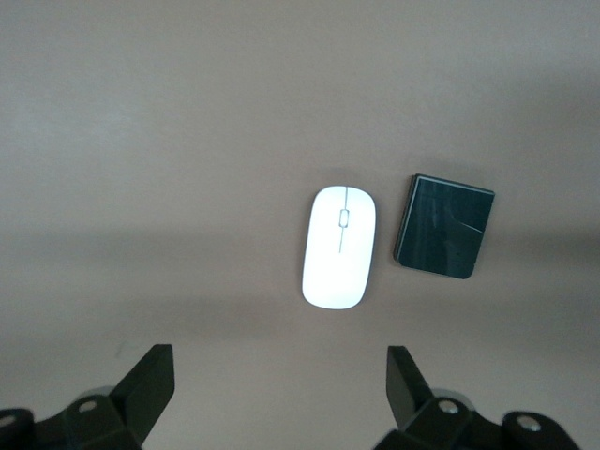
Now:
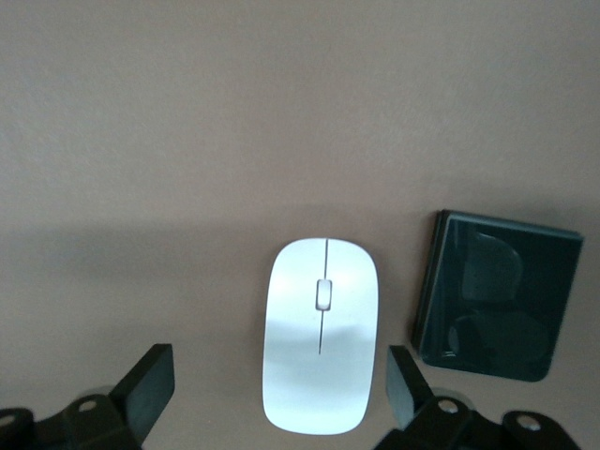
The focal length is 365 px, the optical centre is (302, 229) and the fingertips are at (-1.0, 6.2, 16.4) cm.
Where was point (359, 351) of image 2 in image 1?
[363, 252]
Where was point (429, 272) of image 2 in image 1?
[406, 211]
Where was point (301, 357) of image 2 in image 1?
[329, 255]
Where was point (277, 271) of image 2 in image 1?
[317, 204]
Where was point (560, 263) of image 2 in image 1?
[481, 208]
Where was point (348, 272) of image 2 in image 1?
[359, 206]
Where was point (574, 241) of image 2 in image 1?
[490, 195]
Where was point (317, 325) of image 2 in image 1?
[339, 235]
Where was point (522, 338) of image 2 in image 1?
[457, 251]
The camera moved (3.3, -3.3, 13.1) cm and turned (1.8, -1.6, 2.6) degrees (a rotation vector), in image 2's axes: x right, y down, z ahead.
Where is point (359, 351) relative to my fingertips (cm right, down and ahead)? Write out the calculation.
Match in image 1: (363, 252)
Lens distortion: small
With the camera's turn undone = (363, 252) rotated by (-1.8, 1.6, -2.6) degrees = (375, 261)
Shift in y = 261 - 351 = -90 px
Pixels from centre = 261 - 229 = 32 px
Depth = (focal length * move down - pixels from centre * move ahead) / shift = (365 * (-3.3) - 32 * 13.1) / (-90) = (-1204.5 - 419.2) / (-90) = -1623.7 / (-90) = 18.0 cm
Right of the camera = (x - centre x) * depth / focal length = (359 - 302) * 18.0 / 365 = 2.8 cm
Down from the camera = (y - centre y) * depth / focal length = (351 - 229) * 18.0 / 365 = 6.0 cm
Offset = (right, down, depth) - fingertips = (2.8, 6.0, 18.0) - (-1.0, 6.2, 16.4) = (3.8, -0.2, 1.6) cm
Would closing now pinch that exact spot? no
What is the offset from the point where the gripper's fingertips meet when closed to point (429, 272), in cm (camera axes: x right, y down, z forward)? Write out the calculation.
Match in image 1: (406, 211)
Lens distortion: small
With the camera's turn undone = (406, 211) rotated by (-1.8, 1.6, -2.6) degrees = (416, 217)
Shift in y = 217 - 272 = -55 px
Pixels from centre = 217 - 229 = -12 px
Depth = (focal length * move down - pixels from centre * move ahead) / shift = (365 * (-3.3) - (-12) * 13.1) / (-55) = (-1204.5 - (-157.2)) / (-55) = -1047.3 / (-55) = 19.0 cm
Right of the camera = (x - centre x) * depth / focal length = (429 - 302) * 19.0 / 365 = 6.6 cm
Down from the camera = (y - centre y) * depth / focal length = (272 - 229) * 19.0 / 365 = 2.2 cm
Offset = (right, down, depth) - fingertips = (6.6, 2.2, 19.0) - (-1.0, 6.2, 16.4) = (7.6, -4.0, 2.6) cm
Would closing now pinch that exact spot? no
